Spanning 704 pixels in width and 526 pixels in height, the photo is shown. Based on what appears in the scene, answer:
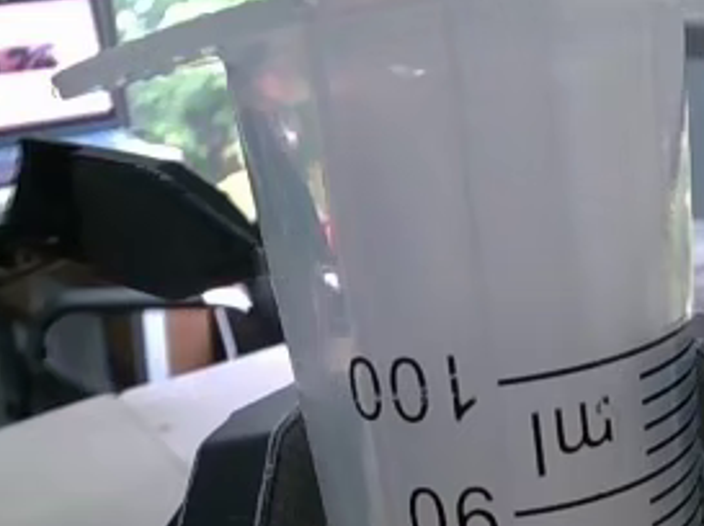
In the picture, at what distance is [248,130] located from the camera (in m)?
0.080

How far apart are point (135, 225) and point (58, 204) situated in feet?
0.067

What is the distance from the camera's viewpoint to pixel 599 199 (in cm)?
7.4

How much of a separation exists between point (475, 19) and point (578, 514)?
0.122 feet

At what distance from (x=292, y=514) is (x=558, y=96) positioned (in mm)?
37

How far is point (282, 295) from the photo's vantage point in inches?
3.25

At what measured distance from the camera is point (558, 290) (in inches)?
2.90

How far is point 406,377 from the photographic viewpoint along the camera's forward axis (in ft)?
0.249

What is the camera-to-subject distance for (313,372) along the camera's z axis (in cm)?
8.1

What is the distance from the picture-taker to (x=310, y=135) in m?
0.076

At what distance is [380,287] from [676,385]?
0.025m

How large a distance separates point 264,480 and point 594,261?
1.18 inches

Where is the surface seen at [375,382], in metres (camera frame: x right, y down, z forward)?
(0.002, 0.009, 0.077)

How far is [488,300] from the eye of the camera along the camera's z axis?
0.241 feet

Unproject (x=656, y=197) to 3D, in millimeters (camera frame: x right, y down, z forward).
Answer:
(23, -5, 77)

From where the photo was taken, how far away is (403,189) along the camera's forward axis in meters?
0.074

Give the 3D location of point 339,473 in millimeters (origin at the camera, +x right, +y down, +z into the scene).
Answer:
(-1, 17, 81)
